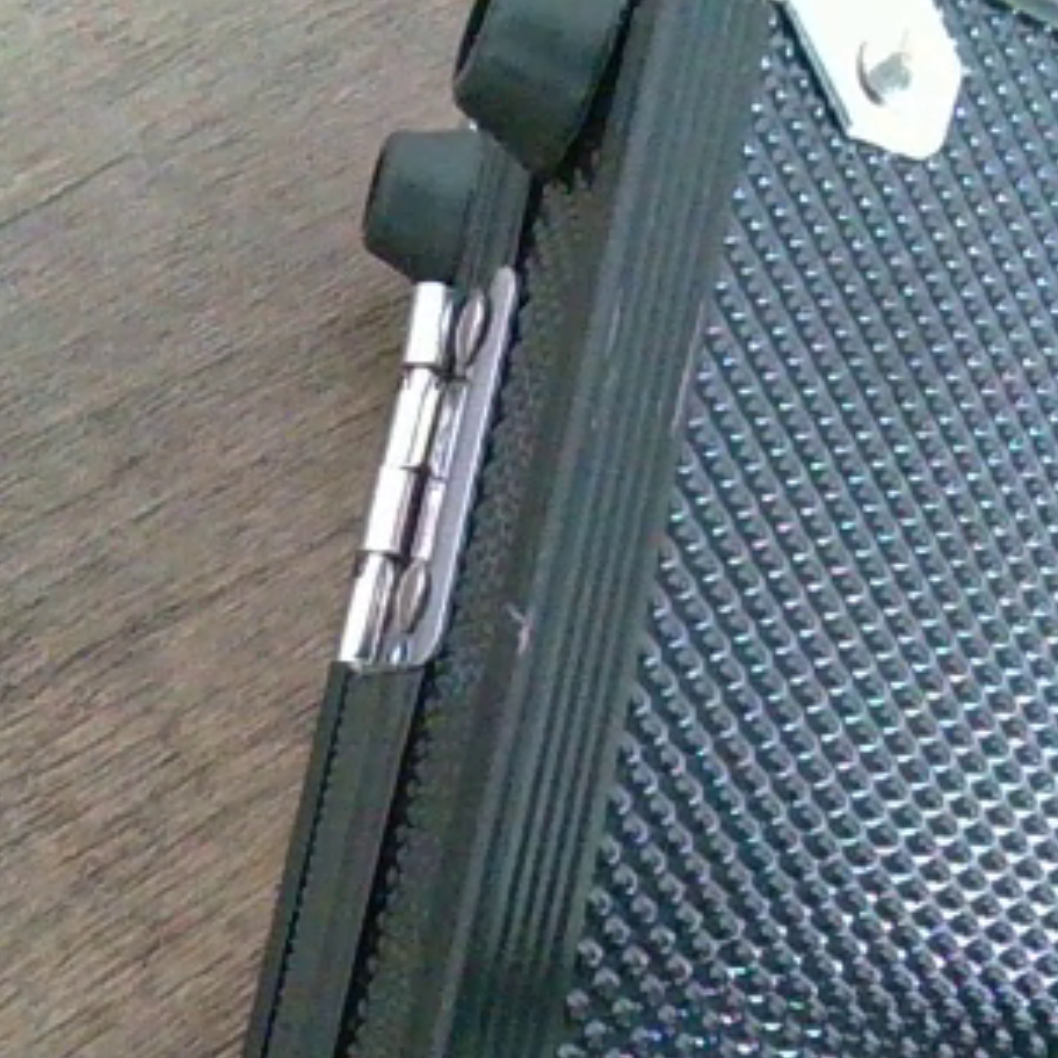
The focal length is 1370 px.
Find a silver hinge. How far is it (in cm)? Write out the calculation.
Pixel: (461, 332)
Endpoints: (384, 668), (466, 294)
Span in the image = √((466 - 384)² + (668 - 294)²) = 383 px
Actual span ≈ 2.9 cm
Distance = focal length × actual span / span in the image = 1370 × 2.9 / 383 = 10.4 cm
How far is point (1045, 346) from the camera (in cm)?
9.5
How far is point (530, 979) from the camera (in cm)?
7.8
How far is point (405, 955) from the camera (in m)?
0.08
